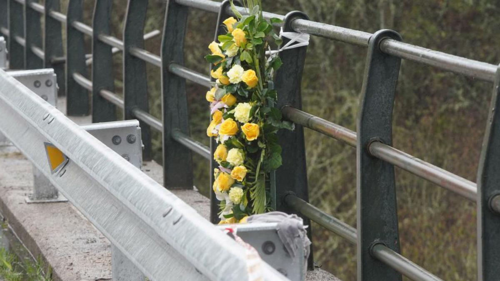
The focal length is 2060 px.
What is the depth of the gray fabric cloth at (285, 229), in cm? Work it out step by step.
Edge pixels: (247, 217), (307, 258)
True size ~ 15.3 cm
Apparent size = sqrt((307 - 247)**2 + (258 - 217)**2) = 73 px
Distance from the camera = focal length * true size / apparent size = 2060 * 15.3 / 73 = 431.8 cm
